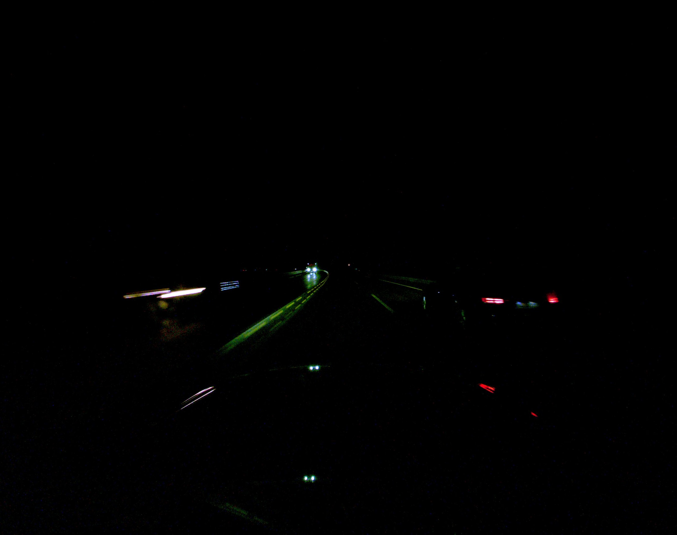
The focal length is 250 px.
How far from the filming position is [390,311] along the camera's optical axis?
346 inches

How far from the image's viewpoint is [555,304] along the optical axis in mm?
4175

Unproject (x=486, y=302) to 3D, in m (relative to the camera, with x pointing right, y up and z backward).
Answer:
(2.84, -0.71, -5.01)

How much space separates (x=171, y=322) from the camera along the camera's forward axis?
7470mm

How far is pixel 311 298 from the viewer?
12784 mm

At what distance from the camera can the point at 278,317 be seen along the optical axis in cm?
639

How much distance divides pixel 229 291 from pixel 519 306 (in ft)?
38.1

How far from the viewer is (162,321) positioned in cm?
761

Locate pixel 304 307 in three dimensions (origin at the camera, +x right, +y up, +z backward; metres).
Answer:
(-1.54, -1.61, -10.01)

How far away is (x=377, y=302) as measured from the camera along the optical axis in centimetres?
1104

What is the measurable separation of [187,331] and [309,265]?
227ft

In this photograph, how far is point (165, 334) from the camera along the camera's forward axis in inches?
241

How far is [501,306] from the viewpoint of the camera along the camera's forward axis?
4.64m

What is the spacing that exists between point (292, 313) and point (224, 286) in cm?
540

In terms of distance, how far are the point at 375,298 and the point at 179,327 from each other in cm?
844

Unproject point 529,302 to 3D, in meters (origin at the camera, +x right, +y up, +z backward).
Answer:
(3.13, -0.60, -4.26)
